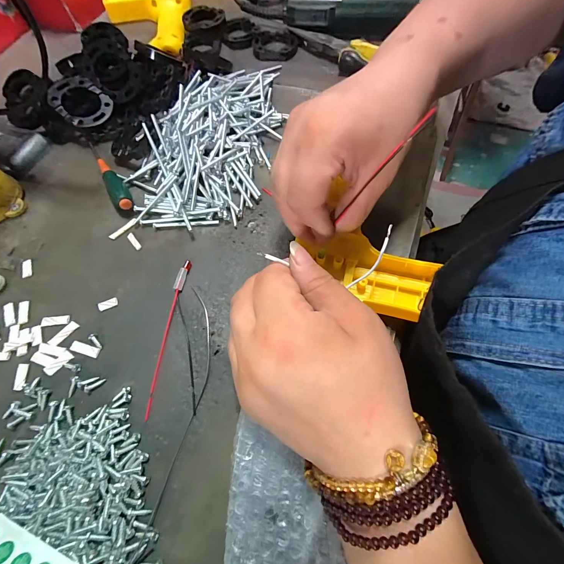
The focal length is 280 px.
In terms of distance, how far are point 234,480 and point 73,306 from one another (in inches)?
7.50

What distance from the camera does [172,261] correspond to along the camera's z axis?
0.252 meters

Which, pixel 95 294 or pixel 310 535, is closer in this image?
pixel 310 535

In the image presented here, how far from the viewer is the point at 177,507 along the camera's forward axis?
0.177 m

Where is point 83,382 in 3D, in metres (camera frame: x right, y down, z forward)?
(-0.147, 0.075, 0.210)

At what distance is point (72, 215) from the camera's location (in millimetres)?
278

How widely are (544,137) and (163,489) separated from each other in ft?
1.081

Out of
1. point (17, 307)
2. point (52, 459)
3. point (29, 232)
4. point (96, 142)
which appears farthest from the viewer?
point (96, 142)

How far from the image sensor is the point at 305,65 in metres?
0.371

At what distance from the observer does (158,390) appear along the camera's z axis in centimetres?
20.7

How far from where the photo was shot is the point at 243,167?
28.0 cm

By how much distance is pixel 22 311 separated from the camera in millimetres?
239

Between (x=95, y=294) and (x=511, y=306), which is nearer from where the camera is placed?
(x=511, y=306)

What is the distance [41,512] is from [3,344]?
0.426ft

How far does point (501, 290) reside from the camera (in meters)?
0.156

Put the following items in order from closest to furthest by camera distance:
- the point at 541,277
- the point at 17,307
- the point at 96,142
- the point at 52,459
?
the point at 541,277 < the point at 52,459 < the point at 17,307 < the point at 96,142

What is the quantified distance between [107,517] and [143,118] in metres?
0.376

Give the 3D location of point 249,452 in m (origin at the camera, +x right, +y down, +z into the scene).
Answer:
(-0.020, 0.103, 0.168)

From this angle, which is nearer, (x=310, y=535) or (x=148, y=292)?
(x=310, y=535)

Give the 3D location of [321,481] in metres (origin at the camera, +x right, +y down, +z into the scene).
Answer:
(0.019, 0.098, 0.135)

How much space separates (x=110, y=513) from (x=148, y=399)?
0.066m

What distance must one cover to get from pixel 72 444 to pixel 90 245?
164 millimetres

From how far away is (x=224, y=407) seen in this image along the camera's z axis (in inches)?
7.92
